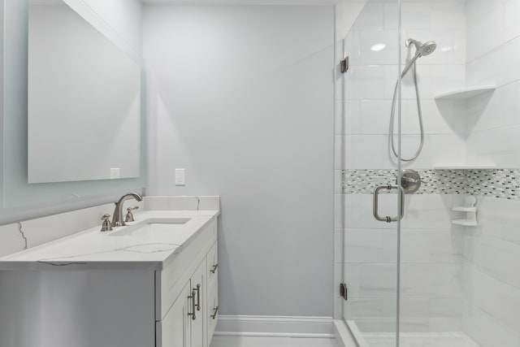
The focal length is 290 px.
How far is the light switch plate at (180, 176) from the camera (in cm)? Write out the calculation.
Endpoints: (180, 168), (180, 185)
True size ≈ 12.7 cm
Size in the image = 185 - 168 = 17 px
Depth = focal length * true size / size in the image = 290 * 12.7 / 17 = 216.6 cm
